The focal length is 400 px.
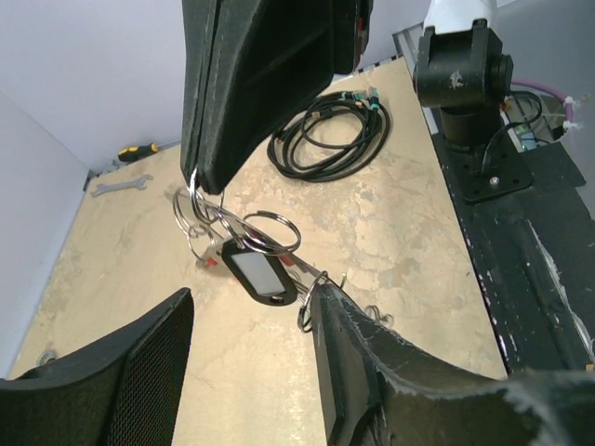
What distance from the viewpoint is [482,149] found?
467 millimetres

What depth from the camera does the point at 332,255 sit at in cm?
49.4

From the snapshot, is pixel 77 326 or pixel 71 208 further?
pixel 71 208

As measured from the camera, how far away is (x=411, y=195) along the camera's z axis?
1.639ft

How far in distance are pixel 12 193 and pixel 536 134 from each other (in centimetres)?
86.4

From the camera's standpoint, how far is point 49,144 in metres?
0.84

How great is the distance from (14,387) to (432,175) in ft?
1.67

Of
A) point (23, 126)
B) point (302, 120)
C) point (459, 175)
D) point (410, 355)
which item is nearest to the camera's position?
point (410, 355)

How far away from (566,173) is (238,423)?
0.43 meters

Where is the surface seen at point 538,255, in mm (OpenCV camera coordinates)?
(231, 31, 392)

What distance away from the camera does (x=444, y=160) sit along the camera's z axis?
0.51 metres

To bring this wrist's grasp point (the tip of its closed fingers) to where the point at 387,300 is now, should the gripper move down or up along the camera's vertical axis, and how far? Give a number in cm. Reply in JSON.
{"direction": "down", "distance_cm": 5.8}

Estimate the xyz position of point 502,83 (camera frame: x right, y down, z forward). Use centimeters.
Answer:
(19.7, -13.4, 39.1)

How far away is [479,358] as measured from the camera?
1.199ft

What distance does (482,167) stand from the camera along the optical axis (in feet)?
1.51

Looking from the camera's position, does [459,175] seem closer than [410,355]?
No

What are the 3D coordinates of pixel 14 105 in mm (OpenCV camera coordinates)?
(-580, -241, 786)

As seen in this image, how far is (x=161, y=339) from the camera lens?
95 mm

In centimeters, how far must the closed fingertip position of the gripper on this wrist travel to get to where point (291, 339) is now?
32.1

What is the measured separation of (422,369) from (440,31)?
15.99 inches

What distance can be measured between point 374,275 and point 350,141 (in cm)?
22.7

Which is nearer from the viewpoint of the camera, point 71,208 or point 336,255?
point 336,255

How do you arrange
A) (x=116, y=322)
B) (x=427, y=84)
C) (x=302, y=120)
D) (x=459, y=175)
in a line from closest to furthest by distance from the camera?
(x=427, y=84) → (x=459, y=175) → (x=116, y=322) → (x=302, y=120)

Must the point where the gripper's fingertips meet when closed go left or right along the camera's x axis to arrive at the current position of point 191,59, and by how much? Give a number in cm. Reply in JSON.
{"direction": "left", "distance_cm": 2.0}

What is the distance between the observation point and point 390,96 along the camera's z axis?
62.3 cm

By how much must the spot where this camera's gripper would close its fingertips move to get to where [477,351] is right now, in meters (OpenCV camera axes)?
(0.178, 0.092, 0.221)

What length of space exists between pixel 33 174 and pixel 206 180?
83.6 cm
